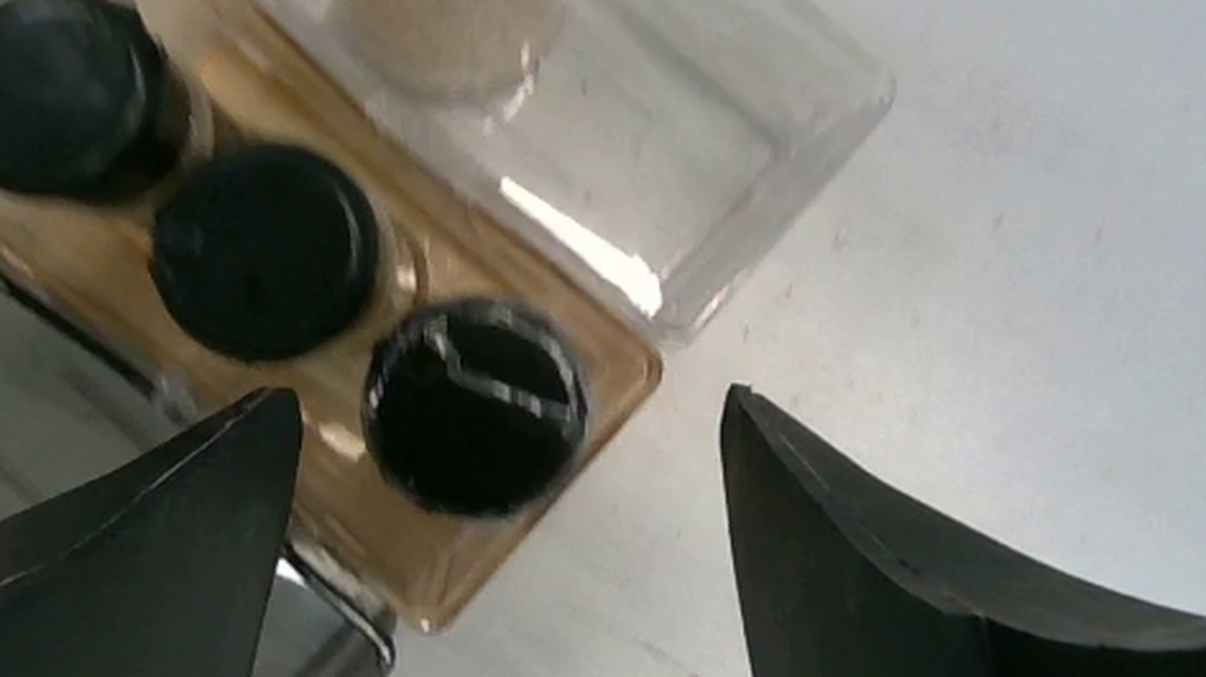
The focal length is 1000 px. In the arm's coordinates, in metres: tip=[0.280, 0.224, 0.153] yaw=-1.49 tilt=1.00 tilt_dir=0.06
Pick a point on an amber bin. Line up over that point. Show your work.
Amber bin: pixel (427, 563)
Where the gripper would land: (510, 415)
Gap right in the image ~ -0.019 m
Gap up in the image ~ -0.032 m
Image right, in the arm's axes = (cos(yaw), sin(yaw)) = (cos(-1.49), sin(-1.49)) = (0.081, -0.997)
Image up, in the arm's axes = (-sin(yaw), cos(yaw)) = (0.997, 0.081)
Move = gap right * image right + gap up * image up = -0.019 * (0.081, -0.997) + (-0.032) * (0.997, 0.081) = (-0.033, 0.016) m
Goal = tip + move = (0.280, 0.224) + (-0.033, 0.016) = (0.247, 0.240) m
Length of the move = sqrt((-0.033)**2 + 0.016**2) = 0.037 m
Lined up already (within 0.02 m)? 0.037 >= 0.02, so no
